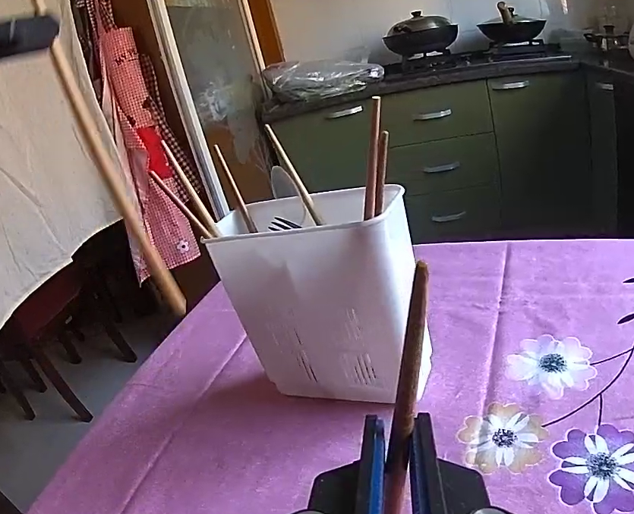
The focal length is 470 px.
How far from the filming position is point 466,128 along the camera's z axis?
1.708 meters

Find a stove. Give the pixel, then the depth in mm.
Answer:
(512, 54), 1700 mm

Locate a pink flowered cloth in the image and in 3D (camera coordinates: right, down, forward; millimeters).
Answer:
(584,412), at (185, 106, 274)

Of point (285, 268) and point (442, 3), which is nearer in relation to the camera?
point (285, 268)

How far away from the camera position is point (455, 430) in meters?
0.304

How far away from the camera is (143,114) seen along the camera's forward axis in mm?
1268

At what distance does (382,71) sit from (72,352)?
1.983 meters

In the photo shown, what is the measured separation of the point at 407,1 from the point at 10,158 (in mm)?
1799

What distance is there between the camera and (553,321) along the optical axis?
0.372m

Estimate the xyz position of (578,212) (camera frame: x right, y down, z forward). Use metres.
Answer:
(1.092, -0.218, 1.762)

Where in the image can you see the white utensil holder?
(333, 306)

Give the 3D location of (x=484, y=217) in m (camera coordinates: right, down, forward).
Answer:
(0.693, -0.178, 1.866)

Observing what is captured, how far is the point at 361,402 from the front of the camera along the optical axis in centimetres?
35.9

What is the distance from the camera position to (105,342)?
7.356 ft

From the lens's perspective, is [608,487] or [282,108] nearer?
[608,487]

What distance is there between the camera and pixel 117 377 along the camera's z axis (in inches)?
75.40

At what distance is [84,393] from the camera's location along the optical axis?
1883mm

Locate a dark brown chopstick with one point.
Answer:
[411, 352]

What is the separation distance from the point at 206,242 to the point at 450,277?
0.273 metres

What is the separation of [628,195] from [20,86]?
1.890 m

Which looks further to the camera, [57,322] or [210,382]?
[57,322]
